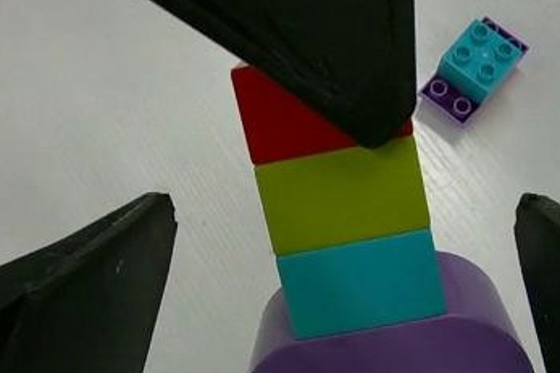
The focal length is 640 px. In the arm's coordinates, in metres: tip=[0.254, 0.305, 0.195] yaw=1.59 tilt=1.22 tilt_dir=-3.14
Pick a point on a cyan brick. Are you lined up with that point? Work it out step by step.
Cyan brick: at (370, 283)
Spot straight below the gripper: (341, 207)
Error right in the image ~ 0.006 m
Error up in the image ~ -0.019 m
Image right, in the arm's axes = (cos(yaw), sin(yaw)) = (cos(1.59), sin(1.59)) = (-0.019, 1.000)
Image up, in the arm's axes = (-sin(yaw), cos(yaw)) = (-1.000, -0.019)
Move = error right * image right + error up * image up = 0.006 * (-0.019, 1.000) + (-0.019) * (-1.000, -0.019) = (0.019, 0.006) m
Target = tip + move = (0.254, 0.305) + (0.019, 0.006) = (0.273, 0.311) m
Distance to move = sqrt(0.019**2 + 0.006**2) = 0.01992 m
Lined up (within 0.02 m)? 0.01992 < 0.02, so yes
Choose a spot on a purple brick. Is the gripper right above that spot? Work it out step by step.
Purple brick: at (438, 89)
Spot straight below the gripper: (341, 207)
Error right in the image ~ 0.056 m
Error up in the image ~ 0.106 m
Image right, in the arm's axes = (cos(yaw), sin(yaw)) = (cos(1.59), sin(1.59)) = (-0.019, 1.000)
Image up, in the arm's axes = (-sin(yaw), cos(yaw)) = (-1.000, -0.019)
Move = error right * image right + error up * image up = 0.056 * (-0.019, 1.000) + 0.106 * (-1.000, -0.019) = (-0.107, 0.054) m
Target = tip + move = (0.254, 0.305) + (-0.107, 0.054) = (0.147, 0.359) m
Distance to move = sqrt((-0.107)**2 + 0.054**2) = 0.120 m
Lined up (within 0.02 m)? 0.120 >= 0.02, so no
